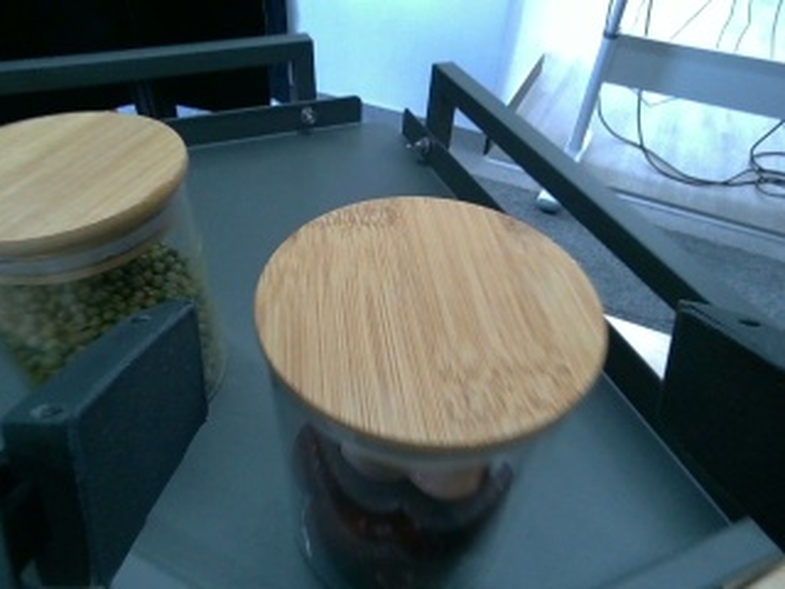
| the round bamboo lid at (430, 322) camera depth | 0.098 m |
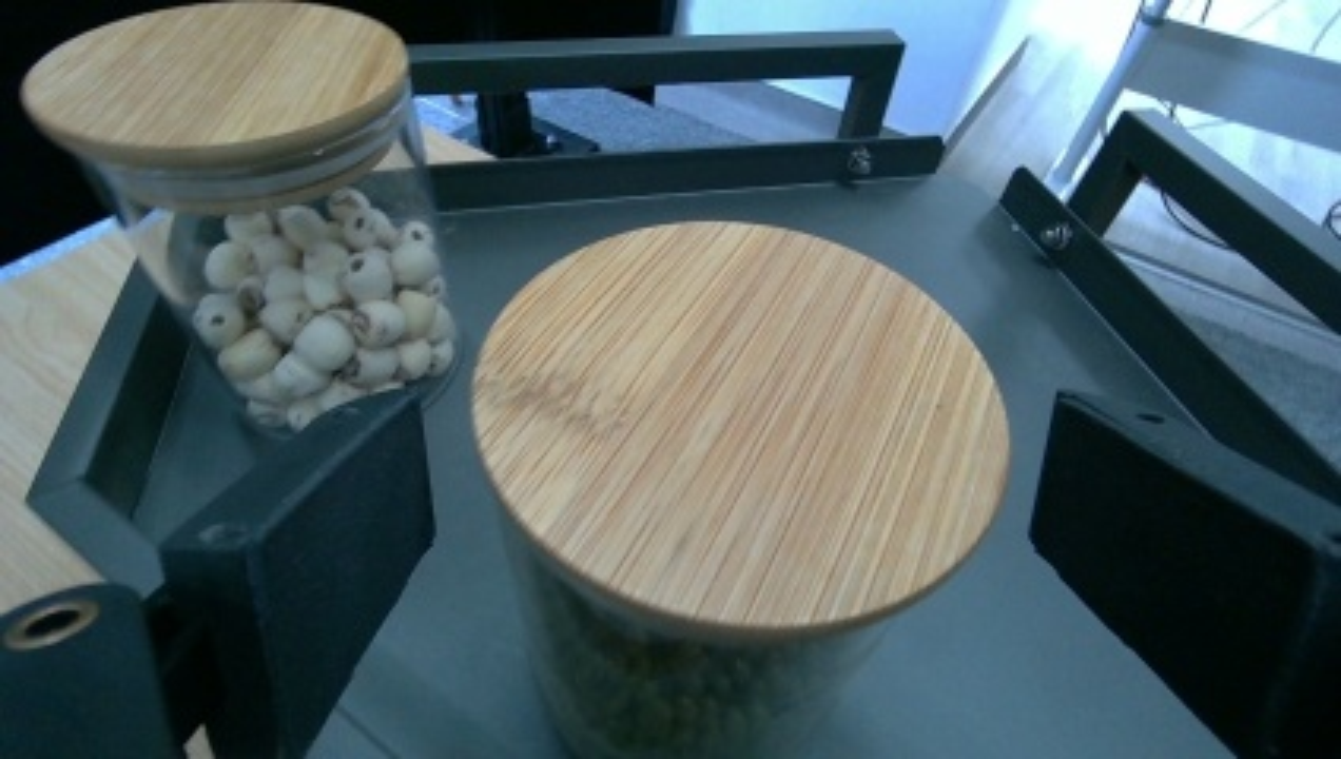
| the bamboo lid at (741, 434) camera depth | 0.081 m |
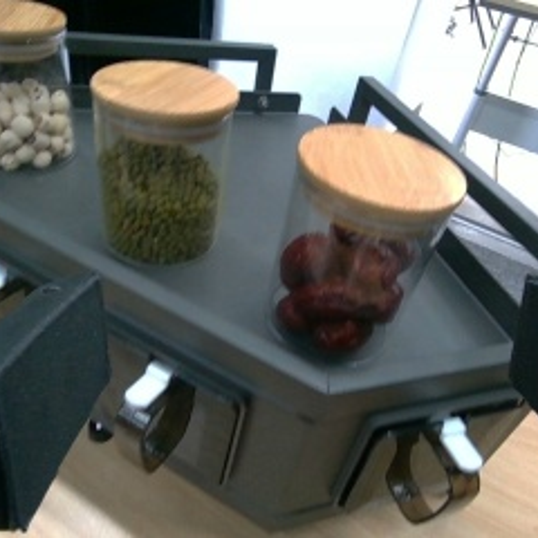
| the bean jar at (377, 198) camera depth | 0.167 m |
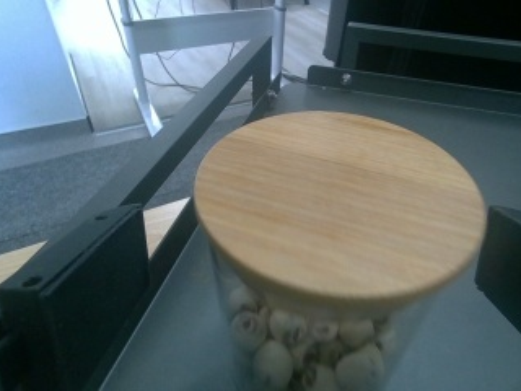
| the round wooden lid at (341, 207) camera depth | 0.077 m |
